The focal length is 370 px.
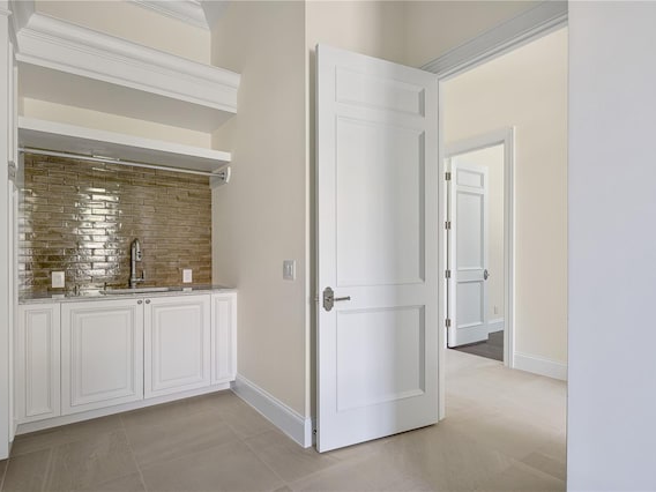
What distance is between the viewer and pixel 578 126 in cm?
100

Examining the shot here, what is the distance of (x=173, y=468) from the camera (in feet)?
6.26

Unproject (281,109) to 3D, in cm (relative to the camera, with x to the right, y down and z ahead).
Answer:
(-29, -86, 235)

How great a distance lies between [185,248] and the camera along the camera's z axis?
3428 mm

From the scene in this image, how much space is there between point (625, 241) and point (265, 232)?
201 centimetres

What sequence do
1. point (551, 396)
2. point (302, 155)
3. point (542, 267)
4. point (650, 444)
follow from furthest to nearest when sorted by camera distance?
point (542, 267), point (551, 396), point (302, 155), point (650, 444)

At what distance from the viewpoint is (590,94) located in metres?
0.98

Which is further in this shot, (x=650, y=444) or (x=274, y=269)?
(x=274, y=269)

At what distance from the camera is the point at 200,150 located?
2980 mm

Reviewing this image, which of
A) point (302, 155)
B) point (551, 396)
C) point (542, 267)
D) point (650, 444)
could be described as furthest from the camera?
point (542, 267)

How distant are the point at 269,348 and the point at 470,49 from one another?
2185mm

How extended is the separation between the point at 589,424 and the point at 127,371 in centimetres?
262

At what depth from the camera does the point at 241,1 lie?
9.59 feet

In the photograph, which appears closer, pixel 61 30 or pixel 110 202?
pixel 61 30

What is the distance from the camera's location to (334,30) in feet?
7.27

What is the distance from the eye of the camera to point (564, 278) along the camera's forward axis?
10.6 feet

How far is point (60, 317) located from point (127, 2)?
8.66 ft

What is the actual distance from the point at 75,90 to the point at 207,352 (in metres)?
2.11

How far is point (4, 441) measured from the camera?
1.81 meters

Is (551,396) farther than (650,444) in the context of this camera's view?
Yes

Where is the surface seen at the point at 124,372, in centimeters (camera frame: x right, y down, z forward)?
(-139, 86, 254)

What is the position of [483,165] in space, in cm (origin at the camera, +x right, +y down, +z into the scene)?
(206, -106, 493)

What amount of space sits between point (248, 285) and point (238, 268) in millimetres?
257
